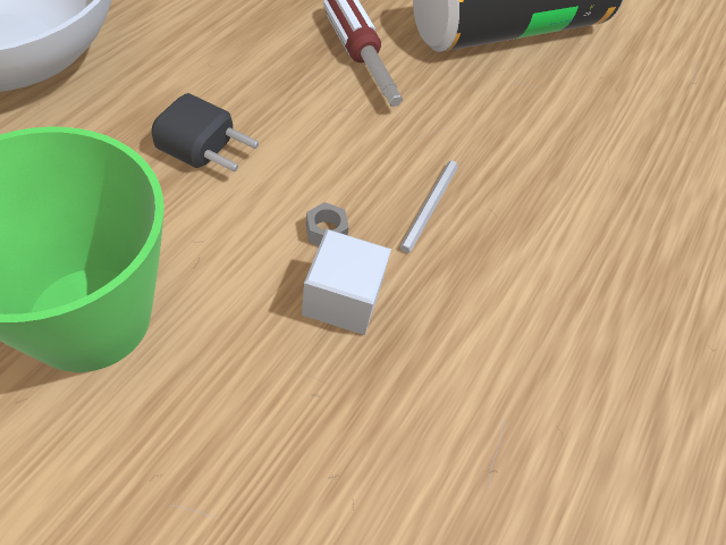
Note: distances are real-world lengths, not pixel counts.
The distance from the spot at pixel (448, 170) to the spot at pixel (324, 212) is 7.6 centimetres.
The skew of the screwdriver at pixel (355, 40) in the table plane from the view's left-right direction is 69°.
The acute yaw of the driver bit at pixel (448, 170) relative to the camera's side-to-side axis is 64°.
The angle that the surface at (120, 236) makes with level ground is 77°.
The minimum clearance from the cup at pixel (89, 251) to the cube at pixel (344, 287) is 5.8 centimetres.
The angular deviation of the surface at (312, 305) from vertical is 0°.
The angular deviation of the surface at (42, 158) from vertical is 11°.
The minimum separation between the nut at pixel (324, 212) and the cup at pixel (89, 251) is 7.5 centimetres.
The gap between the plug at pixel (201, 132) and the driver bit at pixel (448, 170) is 9.0 centimetres.
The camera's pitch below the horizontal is 56°.
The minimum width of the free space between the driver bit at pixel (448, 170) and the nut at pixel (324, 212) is 2.6 centimetres.
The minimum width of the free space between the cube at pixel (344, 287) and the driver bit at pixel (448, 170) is 2.2 centimetres.
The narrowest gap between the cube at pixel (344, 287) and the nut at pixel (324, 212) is 1.0 centimetres.
